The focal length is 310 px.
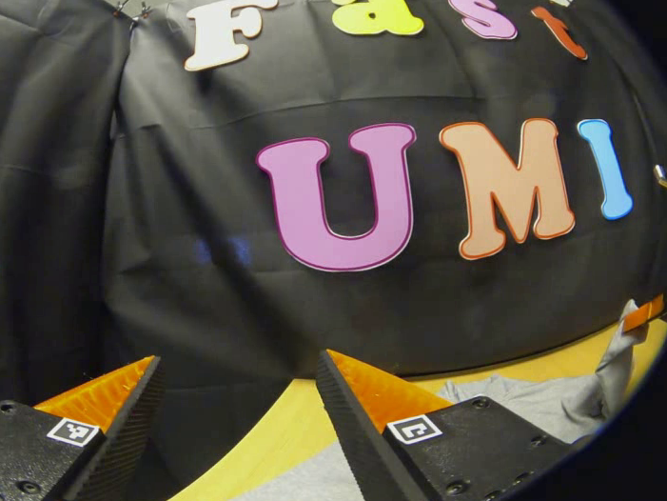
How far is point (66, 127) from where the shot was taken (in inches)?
15.93

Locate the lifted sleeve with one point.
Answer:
[618, 350]

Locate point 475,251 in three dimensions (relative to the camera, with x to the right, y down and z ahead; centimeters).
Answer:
(31.1, 1.1, 61.2)

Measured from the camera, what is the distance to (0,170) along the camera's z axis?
0.820 feet

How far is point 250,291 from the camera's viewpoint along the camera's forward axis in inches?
25.85

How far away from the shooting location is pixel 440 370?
663mm

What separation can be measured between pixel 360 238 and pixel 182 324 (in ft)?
1.512

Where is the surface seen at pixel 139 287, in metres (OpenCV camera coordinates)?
(-0.445, 0.110, 0.605)

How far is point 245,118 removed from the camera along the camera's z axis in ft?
2.053

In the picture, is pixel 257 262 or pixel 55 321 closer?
pixel 55 321

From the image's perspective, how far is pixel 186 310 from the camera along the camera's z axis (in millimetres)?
639

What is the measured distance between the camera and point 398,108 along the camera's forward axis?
603 millimetres

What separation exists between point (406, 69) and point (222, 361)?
2.968 feet

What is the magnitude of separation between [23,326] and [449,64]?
1.098 m

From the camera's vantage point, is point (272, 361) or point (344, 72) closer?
point (344, 72)

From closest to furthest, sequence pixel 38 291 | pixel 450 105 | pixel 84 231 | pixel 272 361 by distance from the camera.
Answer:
pixel 38 291, pixel 84 231, pixel 450 105, pixel 272 361

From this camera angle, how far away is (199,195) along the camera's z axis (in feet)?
2.069

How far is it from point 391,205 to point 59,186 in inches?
27.04
